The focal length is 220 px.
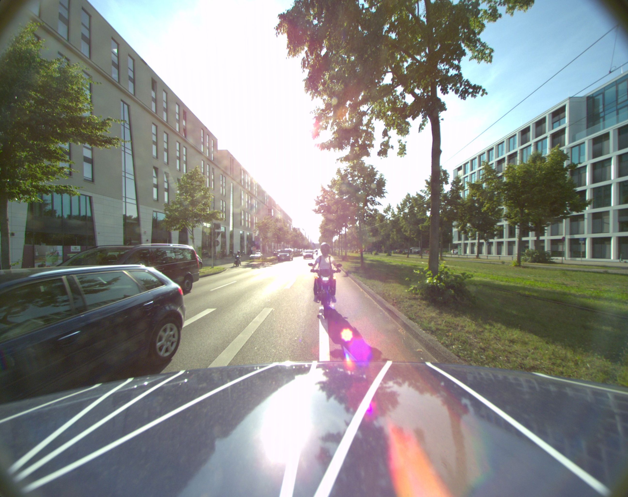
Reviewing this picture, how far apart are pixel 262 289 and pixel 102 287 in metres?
7.26

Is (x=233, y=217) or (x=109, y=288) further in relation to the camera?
(x=233, y=217)

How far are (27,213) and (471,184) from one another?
34031 millimetres

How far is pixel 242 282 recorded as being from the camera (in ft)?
40.3

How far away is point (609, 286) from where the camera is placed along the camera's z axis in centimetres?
872

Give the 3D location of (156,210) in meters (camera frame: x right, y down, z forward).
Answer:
(-21.25, -5.38, 29.50)

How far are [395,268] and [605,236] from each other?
115ft

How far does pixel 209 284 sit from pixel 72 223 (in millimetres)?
18315

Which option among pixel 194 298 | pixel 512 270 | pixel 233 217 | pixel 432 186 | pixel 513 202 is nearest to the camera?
pixel 432 186

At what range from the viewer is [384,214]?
44346 mm

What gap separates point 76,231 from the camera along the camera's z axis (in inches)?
787

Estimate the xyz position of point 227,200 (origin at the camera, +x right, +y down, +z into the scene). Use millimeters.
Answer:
(-20651, -11883, 51922)

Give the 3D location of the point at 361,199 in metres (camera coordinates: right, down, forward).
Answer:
(2.97, -3.35, 14.25)

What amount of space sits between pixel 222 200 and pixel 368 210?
44282mm

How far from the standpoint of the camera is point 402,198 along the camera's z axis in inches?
1386

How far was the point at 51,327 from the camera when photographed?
7.03 feet

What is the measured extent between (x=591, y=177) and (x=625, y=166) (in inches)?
137

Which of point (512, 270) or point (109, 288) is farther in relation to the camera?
point (512, 270)

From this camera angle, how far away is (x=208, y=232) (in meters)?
44.5

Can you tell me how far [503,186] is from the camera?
15.9 m

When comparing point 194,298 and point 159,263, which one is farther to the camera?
point 194,298

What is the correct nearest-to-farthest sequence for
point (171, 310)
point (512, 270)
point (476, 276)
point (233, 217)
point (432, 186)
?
point (171, 310), point (432, 186), point (476, 276), point (512, 270), point (233, 217)

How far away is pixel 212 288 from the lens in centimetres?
1012
